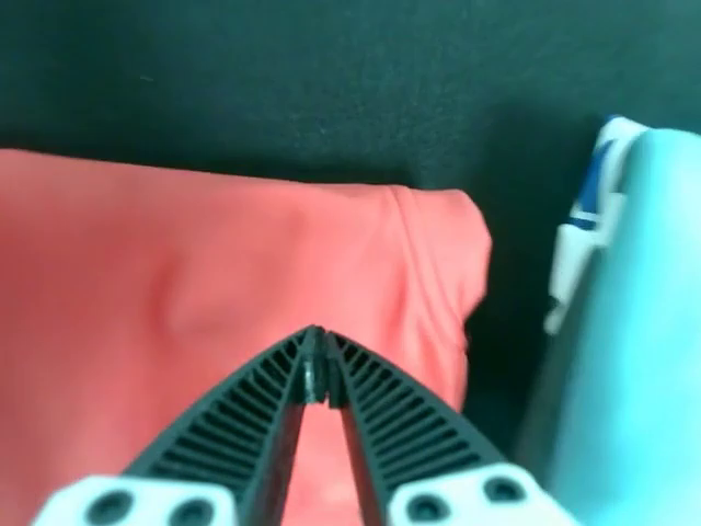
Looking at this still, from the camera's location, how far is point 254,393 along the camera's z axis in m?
0.105

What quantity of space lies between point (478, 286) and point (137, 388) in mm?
137

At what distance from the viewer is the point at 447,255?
20.2 centimetres

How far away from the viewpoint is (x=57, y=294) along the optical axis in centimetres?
18.9

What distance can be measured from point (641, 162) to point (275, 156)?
5.20 inches

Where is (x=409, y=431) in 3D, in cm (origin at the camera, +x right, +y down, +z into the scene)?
(1.2, 3.2, 9.0)

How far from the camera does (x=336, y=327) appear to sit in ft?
0.637

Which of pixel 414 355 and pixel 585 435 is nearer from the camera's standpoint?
pixel 585 435

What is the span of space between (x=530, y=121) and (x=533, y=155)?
15 millimetres

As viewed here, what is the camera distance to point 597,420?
0.428 ft

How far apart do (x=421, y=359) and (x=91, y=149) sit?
0.156 meters

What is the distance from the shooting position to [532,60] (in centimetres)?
22.2

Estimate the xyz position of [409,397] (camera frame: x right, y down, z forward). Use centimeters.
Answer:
(1.3, 2.8, 9.9)

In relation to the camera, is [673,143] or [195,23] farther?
[195,23]

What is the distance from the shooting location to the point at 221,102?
20.8 centimetres

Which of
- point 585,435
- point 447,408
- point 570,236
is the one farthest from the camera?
point 570,236

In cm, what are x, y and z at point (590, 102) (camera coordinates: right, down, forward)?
(10.9, -6.8, 22.1)

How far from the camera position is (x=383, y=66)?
21.7 cm

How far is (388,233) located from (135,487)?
0.142m

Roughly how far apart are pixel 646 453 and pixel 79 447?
18.2 centimetres

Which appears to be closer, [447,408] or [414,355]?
[447,408]

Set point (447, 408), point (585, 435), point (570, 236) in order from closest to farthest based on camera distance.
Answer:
point (447, 408) → point (585, 435) → point (570, 236)

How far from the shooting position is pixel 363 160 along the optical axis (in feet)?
0.685
